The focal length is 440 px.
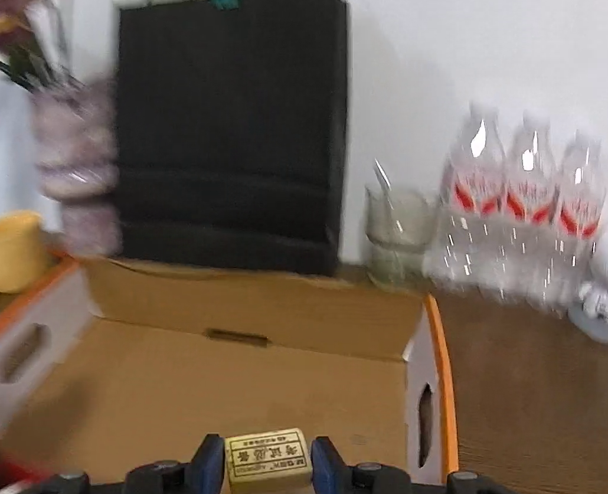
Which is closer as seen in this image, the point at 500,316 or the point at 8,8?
the point at 8,8

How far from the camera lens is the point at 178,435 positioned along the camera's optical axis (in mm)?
282

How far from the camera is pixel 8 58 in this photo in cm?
42.0

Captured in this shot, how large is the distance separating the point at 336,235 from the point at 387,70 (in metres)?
0.203

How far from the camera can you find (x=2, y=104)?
23.90 inches

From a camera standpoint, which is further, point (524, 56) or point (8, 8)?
point (524, 56)

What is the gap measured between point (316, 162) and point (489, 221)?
20.1 centimetres

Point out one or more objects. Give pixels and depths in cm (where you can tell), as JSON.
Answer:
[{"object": "brown wooden table", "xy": [562, 419], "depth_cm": 31.6}, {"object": "small yellowish eraser", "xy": [267, 463]}, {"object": "glass cup", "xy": [400, 230]}]

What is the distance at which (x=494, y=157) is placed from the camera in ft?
1.440

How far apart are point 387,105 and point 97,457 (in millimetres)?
458

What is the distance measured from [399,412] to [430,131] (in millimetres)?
323

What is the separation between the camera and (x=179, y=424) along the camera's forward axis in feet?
0.962

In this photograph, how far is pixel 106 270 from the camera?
15.08 inches

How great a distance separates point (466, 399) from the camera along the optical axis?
13.20 inches

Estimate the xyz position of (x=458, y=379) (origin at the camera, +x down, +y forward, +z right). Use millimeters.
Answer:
(111, 359, 138)

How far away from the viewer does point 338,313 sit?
36.8 centimetres

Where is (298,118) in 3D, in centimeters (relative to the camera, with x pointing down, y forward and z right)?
(-12.2, 40.4, -0.3)

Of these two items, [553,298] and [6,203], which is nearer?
[553,298]
